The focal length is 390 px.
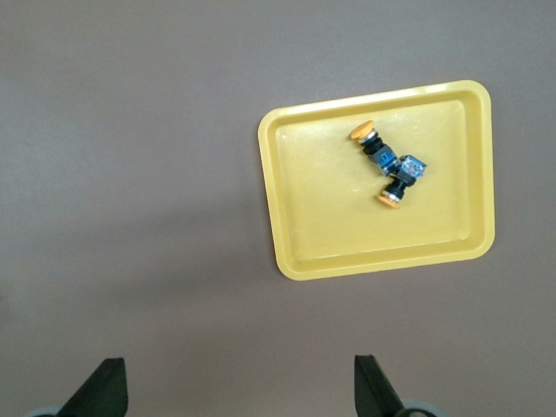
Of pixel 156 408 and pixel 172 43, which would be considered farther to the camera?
pixel 156 408

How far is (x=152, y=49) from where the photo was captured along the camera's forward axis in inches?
22.67

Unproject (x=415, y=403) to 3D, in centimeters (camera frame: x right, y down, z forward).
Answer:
(24.2, 34.2, 67.2)

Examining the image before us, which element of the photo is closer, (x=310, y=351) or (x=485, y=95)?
(x=485, y=95)

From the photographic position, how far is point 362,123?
0.589 m

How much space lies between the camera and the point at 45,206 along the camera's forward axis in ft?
2.034

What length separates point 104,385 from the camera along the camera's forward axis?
12.6 centimetres

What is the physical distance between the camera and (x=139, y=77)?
0.583 meters

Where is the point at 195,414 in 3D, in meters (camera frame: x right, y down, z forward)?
(-0.150, 0.374, 0.683)

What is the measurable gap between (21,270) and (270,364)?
45.5 centimetres

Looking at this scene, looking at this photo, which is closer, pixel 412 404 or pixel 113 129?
pixel 113 129

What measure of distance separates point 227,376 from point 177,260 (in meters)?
0.227

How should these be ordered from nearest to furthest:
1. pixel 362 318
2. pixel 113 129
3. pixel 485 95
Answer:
pixel 485 95 < pixel 113 129 < pixel 362 318

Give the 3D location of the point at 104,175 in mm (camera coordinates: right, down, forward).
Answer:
(-276, -52, 610)

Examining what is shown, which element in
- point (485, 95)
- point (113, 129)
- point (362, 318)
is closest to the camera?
point (485, 95)

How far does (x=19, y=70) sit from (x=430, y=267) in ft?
2.331

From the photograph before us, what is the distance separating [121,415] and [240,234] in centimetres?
48.5

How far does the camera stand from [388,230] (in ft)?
2.030

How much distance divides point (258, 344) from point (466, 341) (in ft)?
1.147

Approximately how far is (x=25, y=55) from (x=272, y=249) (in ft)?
1.575

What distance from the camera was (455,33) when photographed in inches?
22.30

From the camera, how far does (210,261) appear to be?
0.632 metres

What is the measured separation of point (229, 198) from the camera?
24.17 inches
